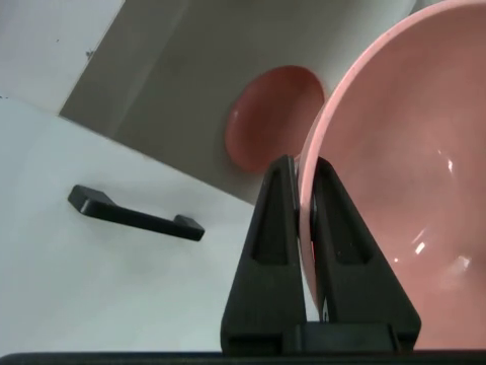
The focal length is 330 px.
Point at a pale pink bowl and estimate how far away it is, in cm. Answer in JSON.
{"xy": [478, 201], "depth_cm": 17.2}
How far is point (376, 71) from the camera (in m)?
0.130
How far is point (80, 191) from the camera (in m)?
0.217
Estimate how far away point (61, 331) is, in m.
0.249
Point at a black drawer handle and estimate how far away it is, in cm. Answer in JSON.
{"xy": [93, 204], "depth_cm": 21.2}
